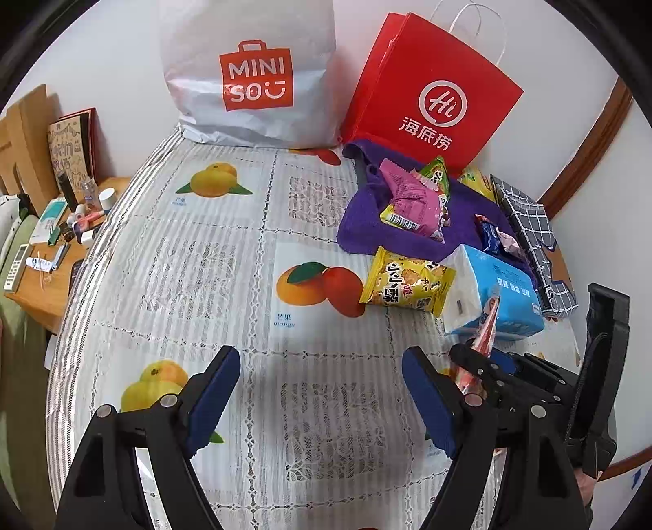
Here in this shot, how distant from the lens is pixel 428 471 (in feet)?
0.508

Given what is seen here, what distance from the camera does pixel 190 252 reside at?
0.202 metres

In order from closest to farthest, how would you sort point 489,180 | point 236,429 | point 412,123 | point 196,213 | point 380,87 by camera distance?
point 236,429 → point 196,213 → point 380,87 → point 412,123 → point 489,180

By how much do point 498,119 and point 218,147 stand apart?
45.2 centimetres

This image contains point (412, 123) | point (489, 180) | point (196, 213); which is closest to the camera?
point (196, 213)

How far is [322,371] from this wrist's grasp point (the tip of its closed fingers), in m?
0.062

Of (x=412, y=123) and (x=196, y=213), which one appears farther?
(x=412, y=123)

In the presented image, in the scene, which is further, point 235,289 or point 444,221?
point 444,221

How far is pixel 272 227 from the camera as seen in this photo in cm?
24.3

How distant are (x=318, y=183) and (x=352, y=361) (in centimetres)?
22.4

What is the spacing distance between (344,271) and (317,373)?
10.2 centimetres

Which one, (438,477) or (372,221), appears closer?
(438,477)

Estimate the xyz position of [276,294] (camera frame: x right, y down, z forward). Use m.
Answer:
(-0.038, 0.010, 0.206)

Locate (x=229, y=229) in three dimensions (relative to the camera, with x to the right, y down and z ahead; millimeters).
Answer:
(-89, -52, 226)

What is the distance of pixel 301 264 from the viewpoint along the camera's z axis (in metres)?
0.229

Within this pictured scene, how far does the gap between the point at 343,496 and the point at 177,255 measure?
0.238 metres

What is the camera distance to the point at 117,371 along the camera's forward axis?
0.130m

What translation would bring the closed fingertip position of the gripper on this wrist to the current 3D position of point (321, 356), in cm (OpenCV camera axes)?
(0.0, 2.2, 6.0)

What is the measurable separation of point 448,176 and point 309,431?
0.455m

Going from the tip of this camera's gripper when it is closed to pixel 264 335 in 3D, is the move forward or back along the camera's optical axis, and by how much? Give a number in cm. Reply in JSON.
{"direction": "forward", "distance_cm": 5.5}

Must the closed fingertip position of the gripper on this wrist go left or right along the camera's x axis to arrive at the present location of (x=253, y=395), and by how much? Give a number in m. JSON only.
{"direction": "left", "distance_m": 0.048}

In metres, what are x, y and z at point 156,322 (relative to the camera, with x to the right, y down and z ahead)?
(-0.127, 0.030, 0.162)

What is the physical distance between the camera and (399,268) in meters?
0.223

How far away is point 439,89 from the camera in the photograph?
260 millimetres

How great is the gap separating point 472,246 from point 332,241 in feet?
0.797

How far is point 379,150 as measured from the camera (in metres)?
0.357

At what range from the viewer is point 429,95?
272mm
